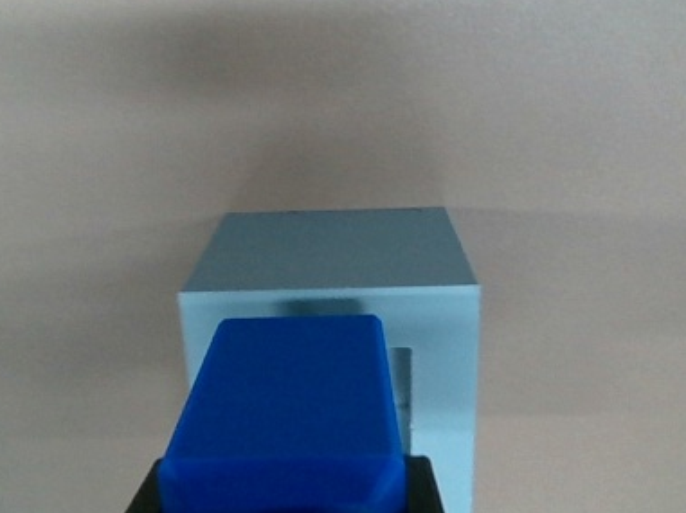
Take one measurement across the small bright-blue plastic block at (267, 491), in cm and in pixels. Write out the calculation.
Physical span ~ 4.5 cm
Opposite edges: (161, 494), (404, 488)
Span in pixels = sqrt((404 - 161)**2 + (494 - 488)**2) = 243 px
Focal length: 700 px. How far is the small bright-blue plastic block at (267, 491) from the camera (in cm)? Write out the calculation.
Depth = focal length * physical span / span in pixels = 700 * 4.5 / 243 = 13.0 cm
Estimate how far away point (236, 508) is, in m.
0.132
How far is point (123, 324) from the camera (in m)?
0.300
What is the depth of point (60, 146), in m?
0.275
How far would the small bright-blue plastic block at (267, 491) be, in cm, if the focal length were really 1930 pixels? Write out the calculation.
Depth = focal length * physical span / span in pixels = 1930 * 4.5 / 243 = 35.7 cm
